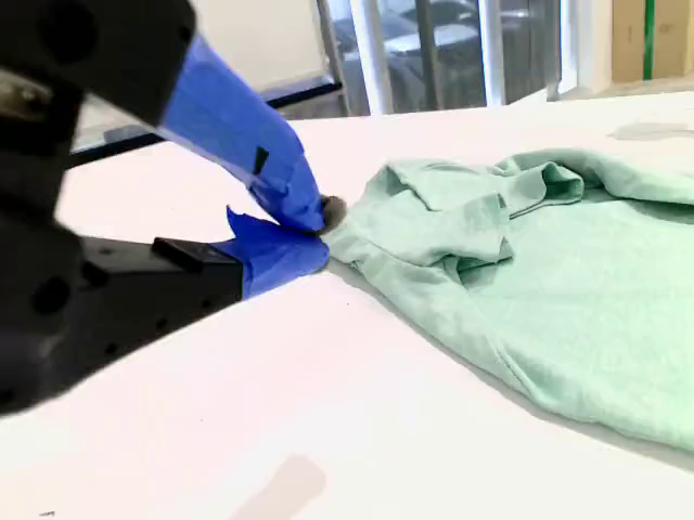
Along the camera's viewing axis, the surface at [346, 245] is 0.316 m out.
The surface at [355, 429] and the surface at [586, 75] are 2.577 m apart.
The range from the camera to the surface at [355, 429] is 0.184 m.
The range from the camera to the surface at [495, 436] is 0.171 m.
